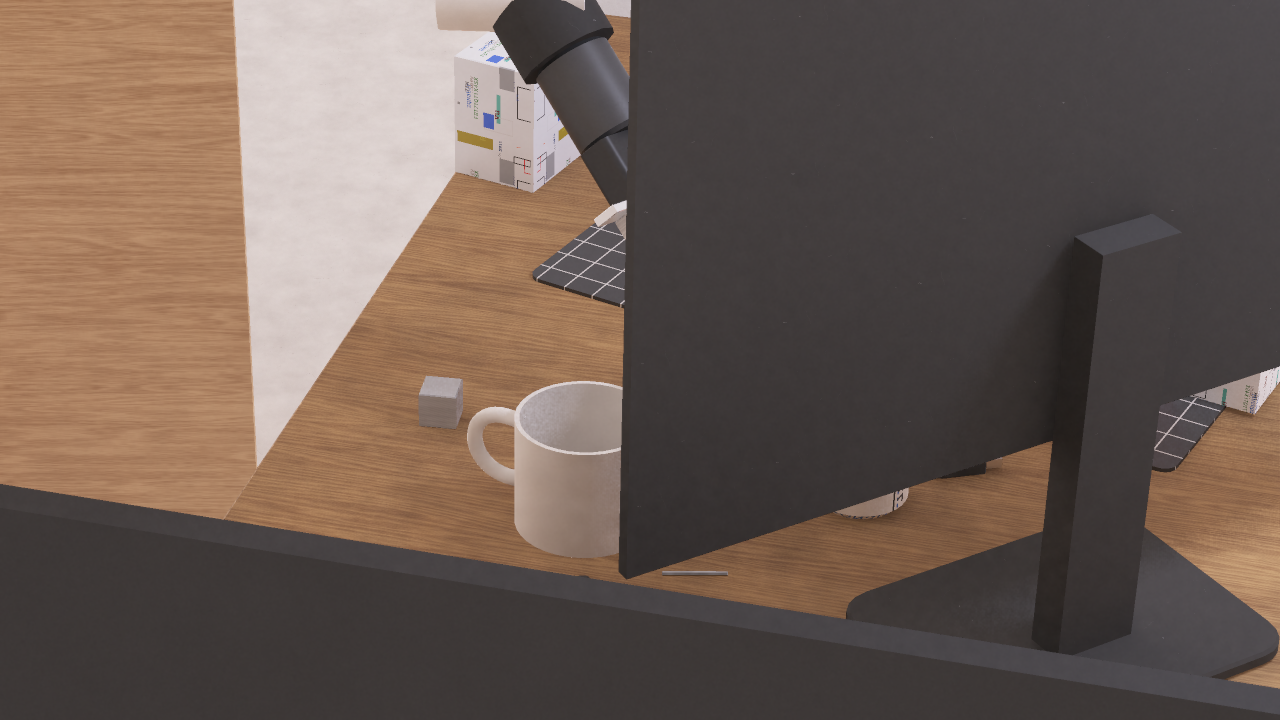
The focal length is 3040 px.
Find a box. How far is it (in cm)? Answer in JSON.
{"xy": [505, 121], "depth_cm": 227.8}
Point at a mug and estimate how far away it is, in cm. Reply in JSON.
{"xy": [555, 479], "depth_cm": 185.1}
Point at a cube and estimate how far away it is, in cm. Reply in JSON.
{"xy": [440, 402], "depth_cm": 199.3}
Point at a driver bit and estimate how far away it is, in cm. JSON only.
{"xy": [694, 573], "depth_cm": 186.0}
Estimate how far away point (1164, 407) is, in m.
2.041
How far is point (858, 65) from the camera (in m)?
1.521
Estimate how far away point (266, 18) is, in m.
4.540
